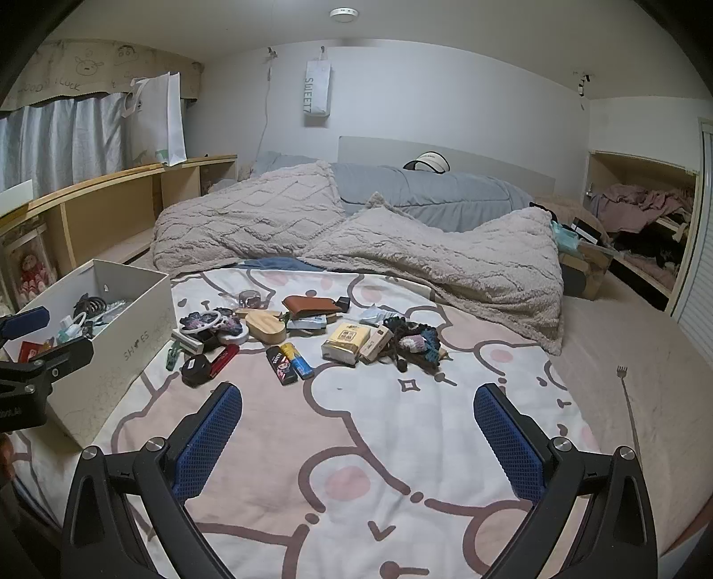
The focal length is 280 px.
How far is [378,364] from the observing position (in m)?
0.414

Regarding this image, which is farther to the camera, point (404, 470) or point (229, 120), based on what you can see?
point (229, 120)

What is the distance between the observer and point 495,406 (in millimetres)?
87

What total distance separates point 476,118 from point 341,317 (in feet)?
4.050

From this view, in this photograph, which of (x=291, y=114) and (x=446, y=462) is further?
(x=291, y=114)

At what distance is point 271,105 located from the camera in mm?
1076

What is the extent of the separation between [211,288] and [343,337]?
37.2 centimetres

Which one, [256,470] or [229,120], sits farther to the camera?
[229,120]

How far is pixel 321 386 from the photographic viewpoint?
1.200ft

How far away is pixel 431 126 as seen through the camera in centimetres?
108.2

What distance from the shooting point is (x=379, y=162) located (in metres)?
1.192

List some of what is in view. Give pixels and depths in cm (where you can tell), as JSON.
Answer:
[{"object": "open closet", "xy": [642, 222]}, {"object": "fluffy beige blanket", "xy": [401, 240], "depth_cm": 70.8}, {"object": "wooden oval case", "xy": [267, 332], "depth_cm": 43.9}, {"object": "brown wallet", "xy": [309, 304], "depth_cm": 48.7}, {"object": "tissue pack", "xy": [346, 341], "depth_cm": 41.9}, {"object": "black round tin", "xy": [195, 367], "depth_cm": 34.7}]

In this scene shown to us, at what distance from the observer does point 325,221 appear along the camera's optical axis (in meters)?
0.853

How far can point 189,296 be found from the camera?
1.748ft

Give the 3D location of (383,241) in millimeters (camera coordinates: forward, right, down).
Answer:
(687, 62, -167)

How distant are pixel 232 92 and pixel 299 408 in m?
1.578

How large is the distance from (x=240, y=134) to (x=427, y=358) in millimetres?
1452

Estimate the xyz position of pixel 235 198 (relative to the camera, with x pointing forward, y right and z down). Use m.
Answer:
(0.786, -0.405, -0.355)
